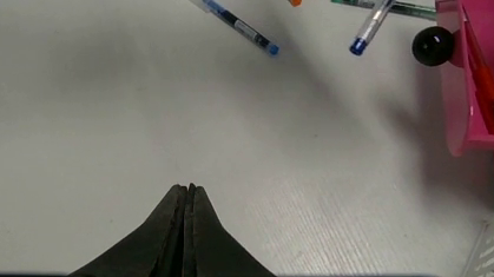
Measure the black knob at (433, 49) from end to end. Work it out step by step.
Physical size ≈ 3.0 cm
Edge pixels: (429, 27), (437, 65)
Size in pixels = √((437 - 429)² + (65 - 27)²) = 39 px
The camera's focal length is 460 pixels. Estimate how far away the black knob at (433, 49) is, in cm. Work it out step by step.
Depth = focal length · physical size / size in pixels = 460 · 3.0 / 39 = 35.4 cm
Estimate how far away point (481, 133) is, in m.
0.307
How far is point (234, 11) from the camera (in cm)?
52.0
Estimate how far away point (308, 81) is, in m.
0.466
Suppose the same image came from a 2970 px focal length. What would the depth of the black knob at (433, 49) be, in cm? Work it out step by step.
Depth = focal length · physical size / size in pixels = 2970 · 3.0 / 39 = 228.5 cm
